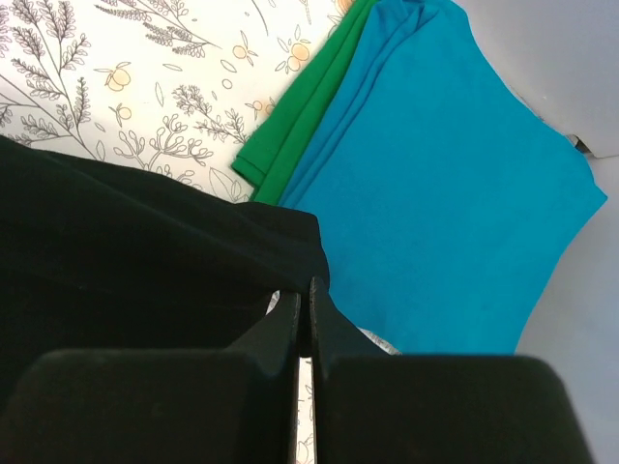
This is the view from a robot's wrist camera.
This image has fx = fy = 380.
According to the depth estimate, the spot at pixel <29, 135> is 201 mm from the camera.
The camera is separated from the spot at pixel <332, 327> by 95 mm.
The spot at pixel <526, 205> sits 288 mm from the camera.
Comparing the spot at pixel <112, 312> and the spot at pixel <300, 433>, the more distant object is the spot at pixel <112, 312>.
